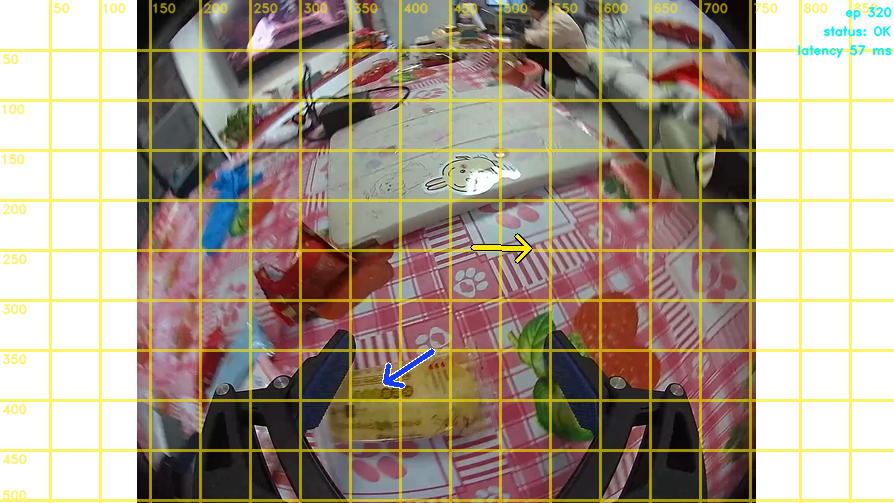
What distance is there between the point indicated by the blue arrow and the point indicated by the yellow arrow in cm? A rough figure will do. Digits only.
11
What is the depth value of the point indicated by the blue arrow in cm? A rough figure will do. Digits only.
10
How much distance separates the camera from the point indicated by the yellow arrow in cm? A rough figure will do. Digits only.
14
